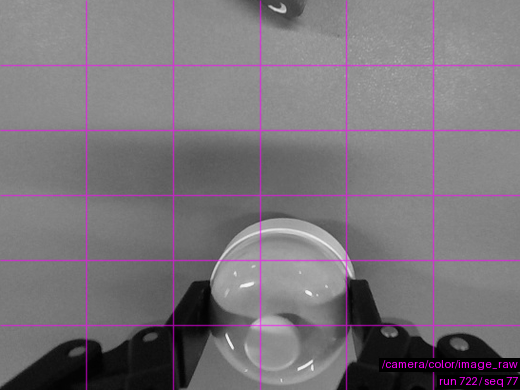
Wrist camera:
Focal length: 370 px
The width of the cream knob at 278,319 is 1.9 centimetres.
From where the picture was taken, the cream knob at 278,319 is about 12.4 centimetres away.
